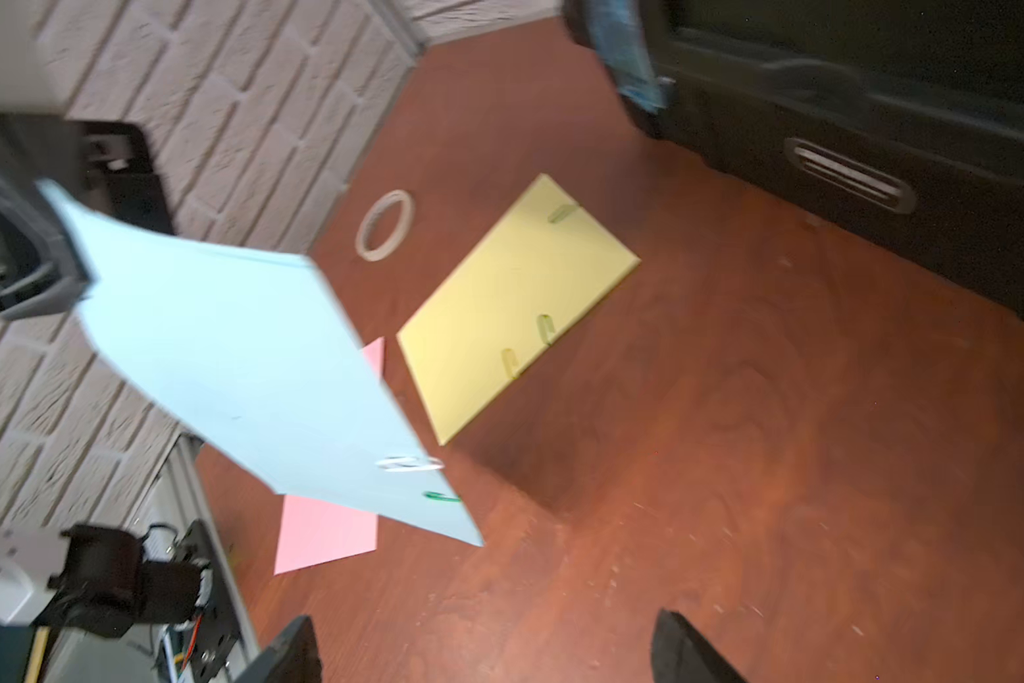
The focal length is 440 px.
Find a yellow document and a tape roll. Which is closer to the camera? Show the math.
Yellow document: pixel (547, 261), depth ~ 36.6 cm
Tape roll: pixel (399, 195), depth ~ 54.2 cm
Compare the depths: 36.6 < 54.2
Answer: yellow document
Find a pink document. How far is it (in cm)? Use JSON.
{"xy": [324, 533], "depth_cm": 42.8}
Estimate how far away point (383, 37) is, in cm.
73.3
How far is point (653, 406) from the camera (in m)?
0.276
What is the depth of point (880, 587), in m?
0.192
